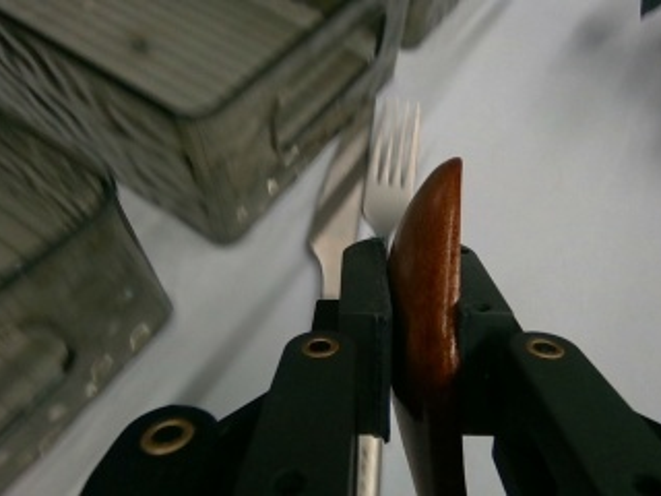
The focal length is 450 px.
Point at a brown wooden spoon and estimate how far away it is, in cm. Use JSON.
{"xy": [424, 253], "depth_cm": 8.2}
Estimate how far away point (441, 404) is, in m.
0.073
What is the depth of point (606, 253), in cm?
22.3
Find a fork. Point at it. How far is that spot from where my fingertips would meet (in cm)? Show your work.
Where the fingertips would meet: pixel (403, 277), depth ≈ 11.4 cm
Fork: pixel (389, 191), depth ≈ 22.4 cm
Forward = object depth − fingertip depth = 22.4 − 11.4 = 11.0 cm
Right of the fingertips ≈ 0.2 cm
Down from the fingertips ≈ -3.6 cm
Total distance = √(forward² + right² + down²) = √(11.0² + 0.2² + (-3.6)²) = 11.6 cm
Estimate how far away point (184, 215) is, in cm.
19.2
